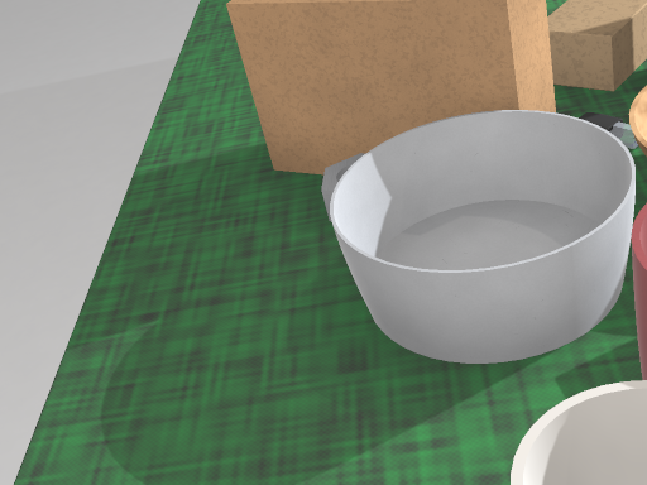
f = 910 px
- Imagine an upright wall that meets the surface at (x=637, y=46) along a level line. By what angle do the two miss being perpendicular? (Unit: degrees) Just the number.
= 90
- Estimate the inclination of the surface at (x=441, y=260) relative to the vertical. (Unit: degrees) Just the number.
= 90
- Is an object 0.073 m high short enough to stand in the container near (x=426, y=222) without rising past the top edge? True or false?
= False
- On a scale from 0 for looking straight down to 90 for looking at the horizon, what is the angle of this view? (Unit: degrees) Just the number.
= 57
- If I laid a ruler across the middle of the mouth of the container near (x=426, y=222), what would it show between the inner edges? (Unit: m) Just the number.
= 0.126
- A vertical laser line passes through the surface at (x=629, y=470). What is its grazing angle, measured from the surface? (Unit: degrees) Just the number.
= 7
